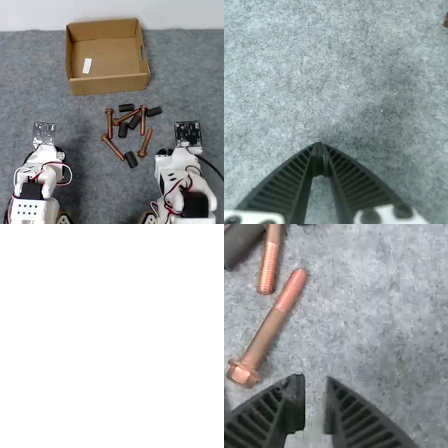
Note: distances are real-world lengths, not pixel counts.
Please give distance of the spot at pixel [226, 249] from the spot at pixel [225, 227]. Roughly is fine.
3 cm
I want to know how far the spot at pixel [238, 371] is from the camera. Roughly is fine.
19 cm
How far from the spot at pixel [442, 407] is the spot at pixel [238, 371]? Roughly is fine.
11 cm
